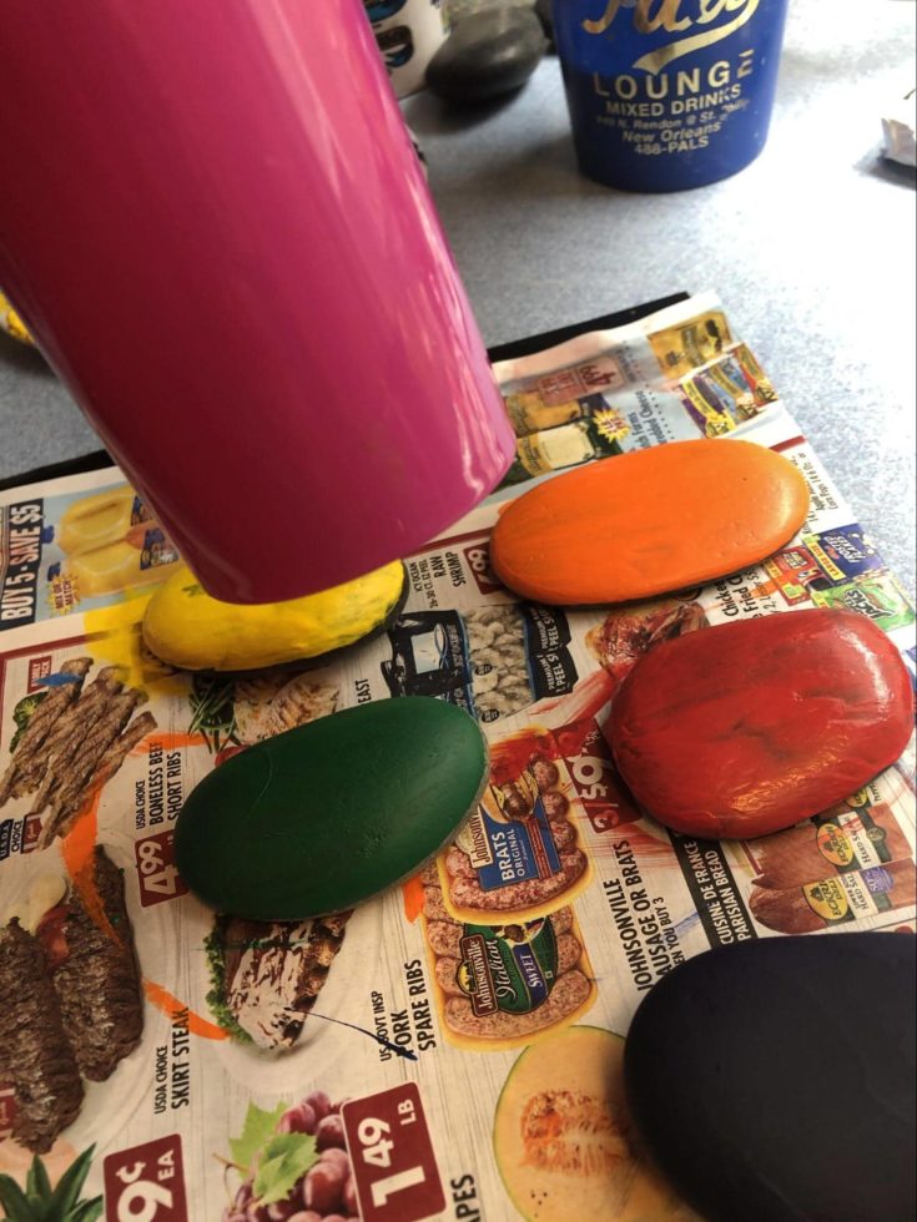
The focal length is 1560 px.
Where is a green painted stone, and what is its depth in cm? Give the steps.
Location: (332, 808)
Endpoints: (182, 875), (484, 741)
Span in the image = sqrt((484 - 182)**2 + (875 - 741)**2) = 330 px
Real span ~ 9.3 cm
Depth = focal length * real span / span in the image = 1560 * 9.3 / 330 = 44.0 cm
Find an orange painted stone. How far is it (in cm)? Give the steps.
Location: (648, 521)
Endpoints: (490, 559), (807, 486)
Span in the image = sqrt((807 - 490)**2 + (559 - 486)**2) = 325 px
Real span ~ 10.2 cm
Depth = focal length * real span / span in the image = 1560 * 10.2 / 325 = 49.0 cm
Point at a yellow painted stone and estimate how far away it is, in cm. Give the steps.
Location: (266, 625)
Endpoints: (144, 637), (398, 607)
Span in the image = sqrt((398 - 144)**2 + (637 - 607)**2) = 256 px
Real span ~ 8.0 cm
Depth = focal length * real span / span in the image = 1560 * 8.0 / 256 = 48.8 cm
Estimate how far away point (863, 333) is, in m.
0.595
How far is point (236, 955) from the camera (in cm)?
43.8
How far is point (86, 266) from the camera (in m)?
0.335
